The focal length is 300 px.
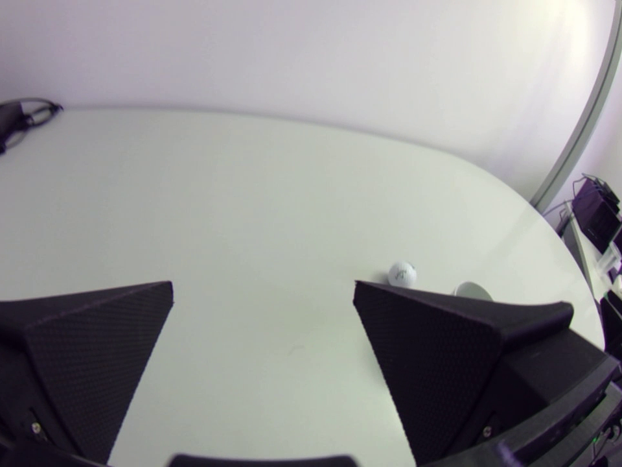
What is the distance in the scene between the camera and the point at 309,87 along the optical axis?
65.5 centimetres

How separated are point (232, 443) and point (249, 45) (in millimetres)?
701

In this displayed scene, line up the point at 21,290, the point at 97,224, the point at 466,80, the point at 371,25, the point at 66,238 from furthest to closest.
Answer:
the point at 466,80 > the point at 371,25 > the point at 97,224 > the point at 66,238 > the point at 21,290

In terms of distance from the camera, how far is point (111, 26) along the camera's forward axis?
409 millimetres

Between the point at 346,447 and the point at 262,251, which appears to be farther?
the point at 262,251

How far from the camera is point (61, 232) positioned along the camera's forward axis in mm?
314

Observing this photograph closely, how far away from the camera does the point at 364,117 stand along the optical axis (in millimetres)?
746

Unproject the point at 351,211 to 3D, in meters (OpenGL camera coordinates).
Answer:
(0.073, 0.039, -0.527)

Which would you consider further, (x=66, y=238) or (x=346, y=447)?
(x=66, y=238)

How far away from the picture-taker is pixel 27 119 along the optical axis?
1.393ft

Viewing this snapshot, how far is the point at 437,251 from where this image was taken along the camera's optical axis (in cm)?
52.0

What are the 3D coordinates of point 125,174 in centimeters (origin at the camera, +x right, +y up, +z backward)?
(-31.7, 9.9, -42.7)

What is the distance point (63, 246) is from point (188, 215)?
0.649 feet

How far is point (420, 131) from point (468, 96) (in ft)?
0.68

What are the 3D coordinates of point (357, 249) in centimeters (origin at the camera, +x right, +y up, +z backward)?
(7.4, -2.5, -46.6)

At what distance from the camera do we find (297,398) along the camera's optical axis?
28.7 centimetres

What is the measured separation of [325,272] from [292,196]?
156mm

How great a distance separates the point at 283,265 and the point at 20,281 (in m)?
0.38

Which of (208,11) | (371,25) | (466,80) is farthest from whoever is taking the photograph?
(466,80)

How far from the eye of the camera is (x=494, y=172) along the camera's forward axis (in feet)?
3.34

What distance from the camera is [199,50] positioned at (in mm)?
524

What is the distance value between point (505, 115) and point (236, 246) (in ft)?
3.27

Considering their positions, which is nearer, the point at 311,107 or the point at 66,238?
the point at 66,238
